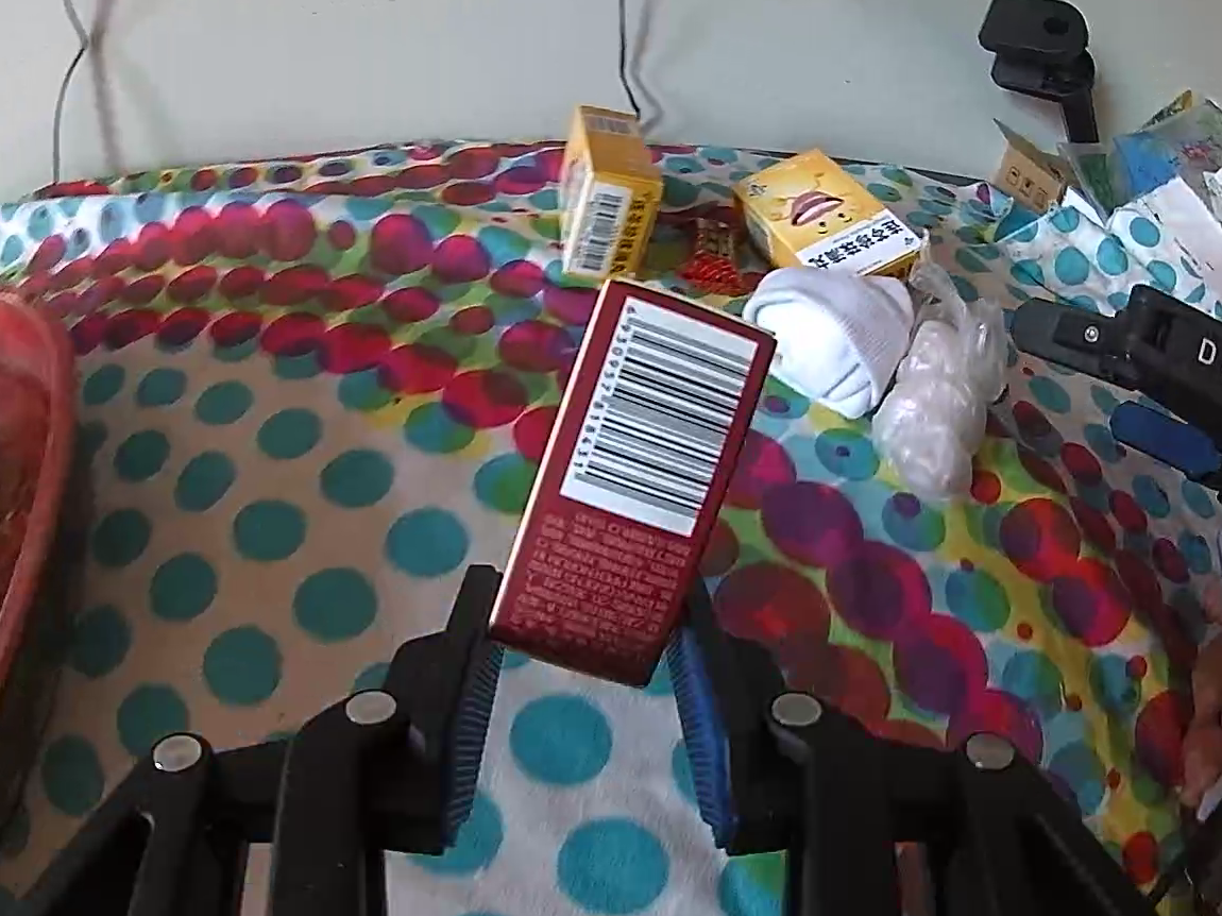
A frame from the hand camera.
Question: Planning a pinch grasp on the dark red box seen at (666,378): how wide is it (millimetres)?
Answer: 27 mm

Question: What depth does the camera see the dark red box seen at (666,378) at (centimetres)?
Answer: 9.2 cm

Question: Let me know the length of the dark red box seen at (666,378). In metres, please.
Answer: 0.058 m

